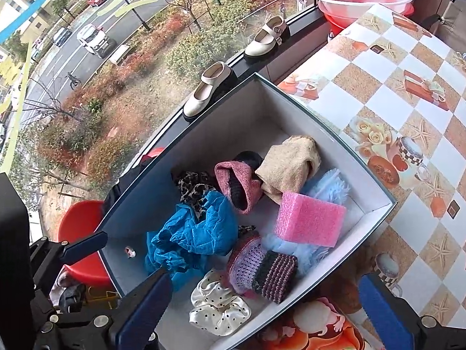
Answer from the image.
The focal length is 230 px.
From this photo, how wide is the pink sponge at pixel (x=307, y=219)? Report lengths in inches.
1.7

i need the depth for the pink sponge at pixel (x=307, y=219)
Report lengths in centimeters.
21.1

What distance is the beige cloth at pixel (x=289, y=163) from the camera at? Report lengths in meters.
0.227

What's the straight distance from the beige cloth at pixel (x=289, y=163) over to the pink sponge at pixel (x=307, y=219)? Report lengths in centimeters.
6.1

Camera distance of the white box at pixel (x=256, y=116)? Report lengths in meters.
0.295

